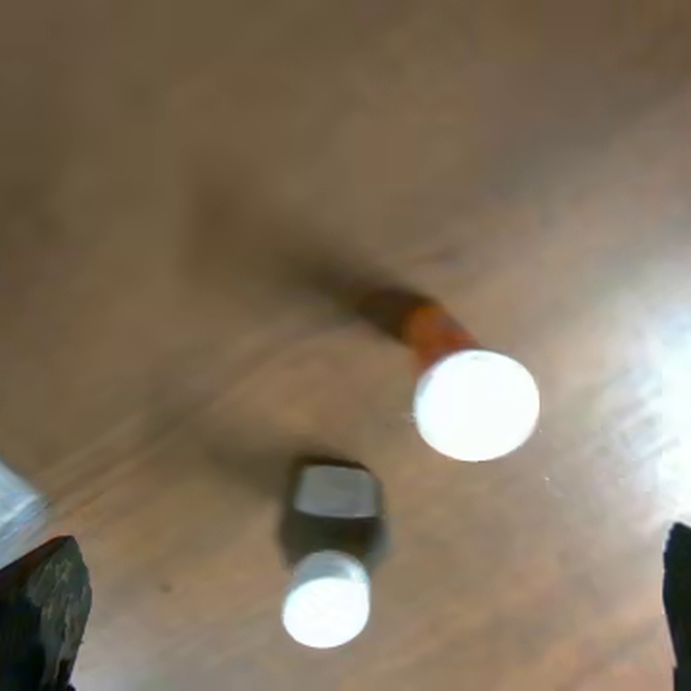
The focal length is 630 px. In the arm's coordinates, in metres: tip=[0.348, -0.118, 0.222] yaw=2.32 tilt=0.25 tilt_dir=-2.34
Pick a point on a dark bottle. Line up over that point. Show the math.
Dark bottle: at (331, 548)
Where the gripper would land: (358, 331)
Gap right in the picture ≈ -0.009 m
Gap up in the picture ≈ -0.077 m
Picture right, in the arm's axes = (cos(yaw), sin(yaw)) = (cos(2.32), sin(2.32)) = (-0.681, 0.732)
Picture up, in the arm's axes = (-sin(yaw), cos(yaw)) = (-0.732, -0.681)
Move = gap right × picture right + gap up × picture up = -0.009 × (-0.681, 0.732) + (-0.077) × (-0.732, -0.681) = (0.062, 0.046) m
New position = tip + move = (0.348, -0.118) + (0.062, 0.046) = (0.410, -0.072) m
Distance to move = √(0.062² + 0.046²) = 0.077 m
Lined up to begin with (within 0.02 m)? 0.077 ≥ 0.02, so no
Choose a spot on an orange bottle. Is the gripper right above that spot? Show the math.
Orange bottle: at (461, 384)
Where the gripper would land: (358, 331)
Gap right in the picture ≈ 0.032 m
Gap up in the picture ≈ 0.006 m, after correcting for the viewing angle (in raw pixels, the point is below the landing spot)
Picture right, in the arm's axes = (cos(yaw), sin(yaw)) = (cos(2.32), sin(2.32)) = (-0.681, 0.732)
Picture up, in the arm's axes = (-sin(yaw), cos(yaw)) = (-0.732, -0.681)
Move = gap right × picture right + gap up × picture up = 0.032 × (-0.681, 0.732) + 0.006 × (-0.732, -0.681) = (-0.026, 0.019) m
New position = tip + move = (0.348, -0.118) + (-0.026, 0.019) = (0.322, -0.099) m
Distance to move = √((-0.026)² + 0.019²) = 0.032 m
Lined up (within 0.02 m)? 0.032 ≥ 0.02, so no
